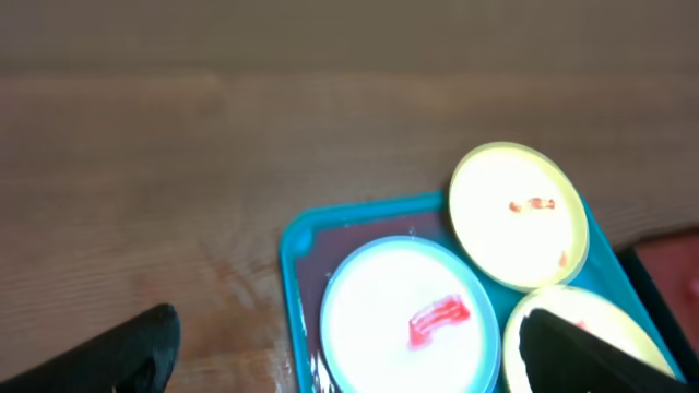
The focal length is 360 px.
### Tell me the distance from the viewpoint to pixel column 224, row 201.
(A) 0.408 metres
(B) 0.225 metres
A

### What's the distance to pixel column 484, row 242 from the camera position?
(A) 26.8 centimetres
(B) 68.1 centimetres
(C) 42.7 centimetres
C

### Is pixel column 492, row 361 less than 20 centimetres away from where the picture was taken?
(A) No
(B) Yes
A

